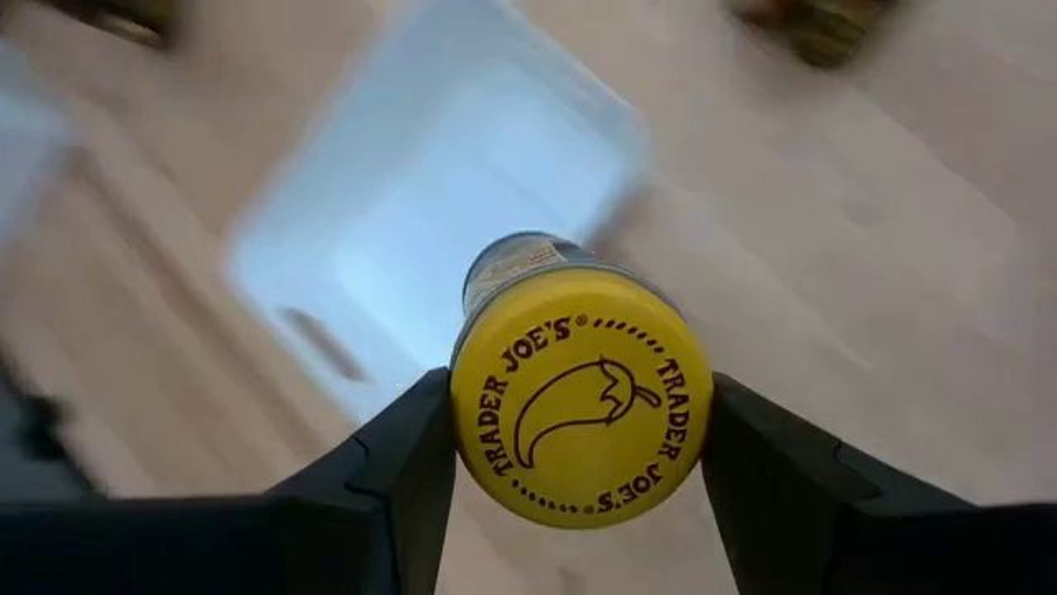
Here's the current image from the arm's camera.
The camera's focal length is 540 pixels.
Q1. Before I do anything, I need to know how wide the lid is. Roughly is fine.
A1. 4 cm

